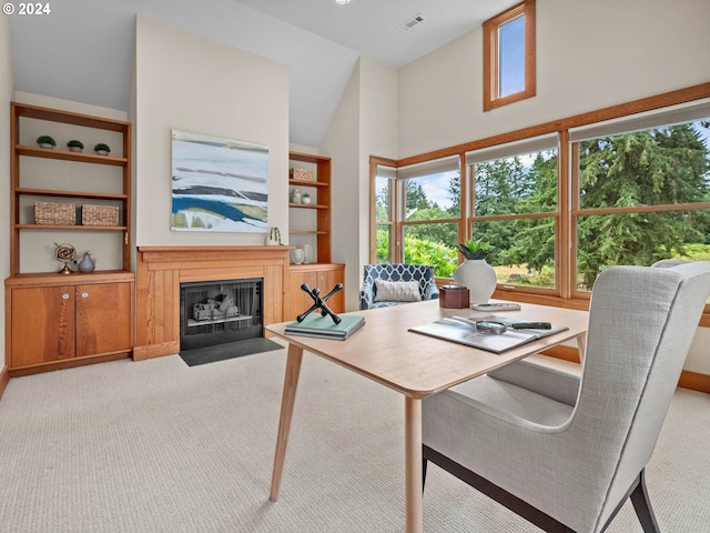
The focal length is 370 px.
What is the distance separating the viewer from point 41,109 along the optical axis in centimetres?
327

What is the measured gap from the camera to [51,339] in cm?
307

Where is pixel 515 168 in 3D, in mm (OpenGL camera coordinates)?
(1702, 1042, -3895)

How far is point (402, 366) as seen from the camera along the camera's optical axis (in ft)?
3.21

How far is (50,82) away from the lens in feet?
11.4

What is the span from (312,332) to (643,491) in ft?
3.95

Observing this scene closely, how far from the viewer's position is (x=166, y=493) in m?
1.57

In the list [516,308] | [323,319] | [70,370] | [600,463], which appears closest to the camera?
[600,463]

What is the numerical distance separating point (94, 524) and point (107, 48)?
12.9 ft

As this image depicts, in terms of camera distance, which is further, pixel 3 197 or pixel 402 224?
pixel 402 224

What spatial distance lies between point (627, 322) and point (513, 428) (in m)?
0.40

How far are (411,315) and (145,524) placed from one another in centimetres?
132

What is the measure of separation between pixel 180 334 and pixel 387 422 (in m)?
2.46

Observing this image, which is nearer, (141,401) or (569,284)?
(141,401)

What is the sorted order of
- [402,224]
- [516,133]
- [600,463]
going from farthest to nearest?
[402,224]
[516,133]
[600,463]

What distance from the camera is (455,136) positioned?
4.31 meters

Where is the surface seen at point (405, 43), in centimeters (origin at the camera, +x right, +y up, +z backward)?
(60, 265, -438)

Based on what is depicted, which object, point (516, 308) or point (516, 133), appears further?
point (516, 133)

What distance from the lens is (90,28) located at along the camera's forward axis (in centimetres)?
330

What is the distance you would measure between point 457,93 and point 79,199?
167 inches

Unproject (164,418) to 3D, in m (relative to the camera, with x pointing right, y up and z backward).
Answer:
(-1.17, -0.94, -2.27)

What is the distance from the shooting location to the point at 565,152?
343cm

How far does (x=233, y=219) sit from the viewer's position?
3947 millimetres
